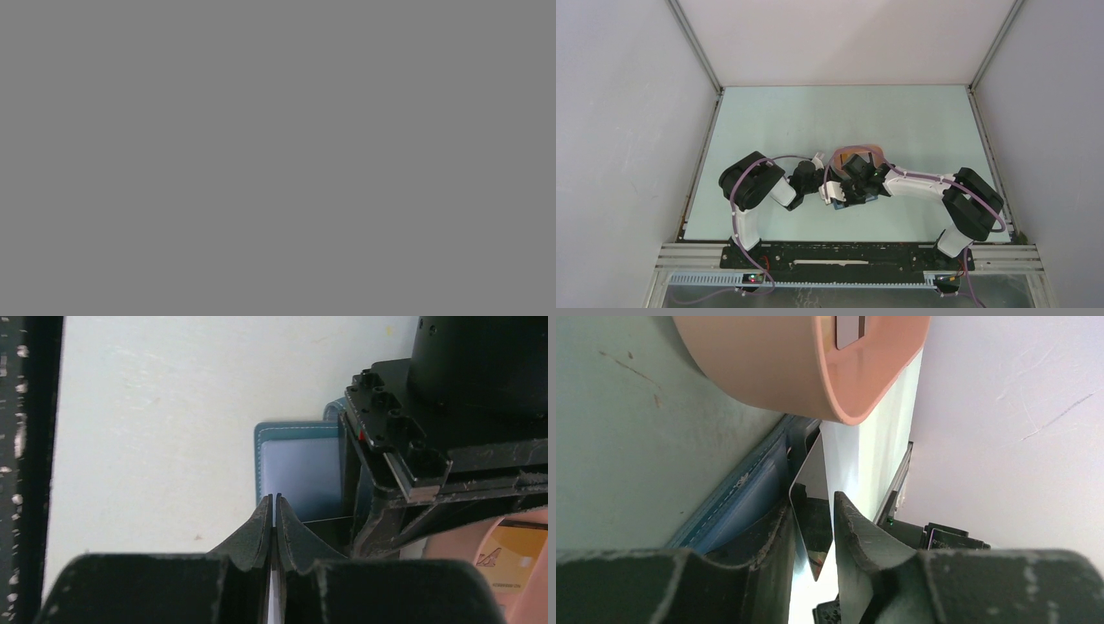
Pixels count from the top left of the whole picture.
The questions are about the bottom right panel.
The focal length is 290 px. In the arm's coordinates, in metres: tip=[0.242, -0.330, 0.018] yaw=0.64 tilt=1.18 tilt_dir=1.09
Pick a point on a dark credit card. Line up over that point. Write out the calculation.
Dark credit card: at (813, 521)
Going straight down, the gripper lands at: (811, 496)
Error right in the picture ~ -0.002 m
Error up in the picture ~ -0.013 m
Picture right, in the arm's axes = (cos(yaw), sin(yaw)) = (cos(0.64), sin(0.64)) = (0.802, 0.597)
Picture up, in the arm's axes = (-sin(yaw), cos(yaw)) = (-0.597, 0.802)
Move = error right * picture right + error up * picture up = -0.002 * (0.802, 0.597) + (-0.013) * (-0.597, 0.802) = (0.006, -0.012) m
Goal = tip + move = (0.242, -0.330) + (0.006, -0.012) = (0.248, -0.342) m
Distance to move = sqrt(0.006**2 + (-0.012)**2) = 0.013 m
Lined up to begin with (within 0.02 m)? 0.013 < 0.02, so yes
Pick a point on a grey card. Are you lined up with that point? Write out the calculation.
Grey card: at (850, 322)
Going straight down, the gripper lands at: (811, 496)
Error right in the picture ~ 0.066 m
Error up in the picture ~ 0.079 m
Picture right, in the arm's axes = (cos(yaw), sin(yaw)) = (cos(0.64), sin(0.64)) = (0.802, 0.597)
Picture up, in the arm's axes = (-sin(yaw), cos(yaw)) = (-0.597, 0.802)
Move = error right * picture right + error up * picture up = 0.066 * (0.802, 0.597) + 0.079 * (-0.597, 0.802) = (0.006, 0.103) m
Goal = tip + move = (0.242, -0.330) + (0.006, 0.103) = (0.248, -0.227) m
Distance to move = sqrt(0.006**2 + 0.103**2) = 0.103 m
Lined up (within 0.02 m)? 0.103 >= 0.02, so no
